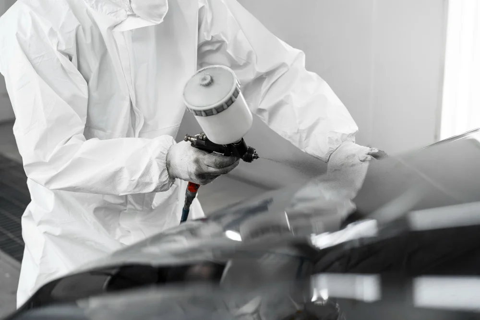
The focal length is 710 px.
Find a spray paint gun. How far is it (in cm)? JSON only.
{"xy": [217, 118], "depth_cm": 124.0}
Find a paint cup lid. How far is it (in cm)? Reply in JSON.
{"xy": [211, 90], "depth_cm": 121.9}
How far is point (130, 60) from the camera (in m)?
1.59
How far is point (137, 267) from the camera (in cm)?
97.8
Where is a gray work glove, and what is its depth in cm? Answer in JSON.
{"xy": [197, 164], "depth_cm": 140.8}
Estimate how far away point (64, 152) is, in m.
1.43
